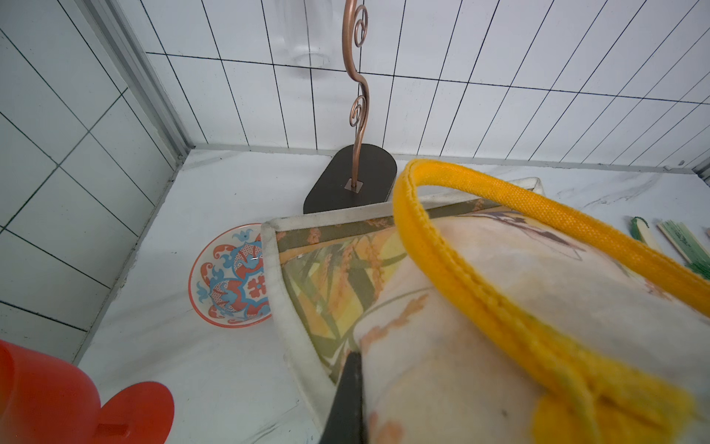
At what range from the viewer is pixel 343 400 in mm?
71

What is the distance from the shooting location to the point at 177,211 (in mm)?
373

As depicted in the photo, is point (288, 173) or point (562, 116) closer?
point (288, 173)

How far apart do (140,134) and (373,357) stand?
1.650 feet

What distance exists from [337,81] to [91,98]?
0.322 m

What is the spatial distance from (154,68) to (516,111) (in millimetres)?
607

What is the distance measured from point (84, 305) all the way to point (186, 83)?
1.053 feet

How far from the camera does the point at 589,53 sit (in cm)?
39.1

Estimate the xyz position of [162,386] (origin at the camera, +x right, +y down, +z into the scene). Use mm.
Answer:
(-212, 158, 256)

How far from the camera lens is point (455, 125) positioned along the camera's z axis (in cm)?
47.8

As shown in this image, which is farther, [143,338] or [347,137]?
[347,137]

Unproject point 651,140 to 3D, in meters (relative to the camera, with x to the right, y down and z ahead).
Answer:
(0.606, -0.168, 0.529)

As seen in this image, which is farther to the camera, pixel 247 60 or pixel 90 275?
pixel 247 60

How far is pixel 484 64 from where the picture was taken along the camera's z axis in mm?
398

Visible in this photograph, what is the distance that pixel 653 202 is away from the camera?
0.507 m

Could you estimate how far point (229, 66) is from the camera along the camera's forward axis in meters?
0.379

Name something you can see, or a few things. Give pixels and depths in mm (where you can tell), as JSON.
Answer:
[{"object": "patterned dish", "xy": [230, 276], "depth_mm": 307}, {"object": "red cup", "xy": [47, 399]}]

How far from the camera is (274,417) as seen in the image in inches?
9.93
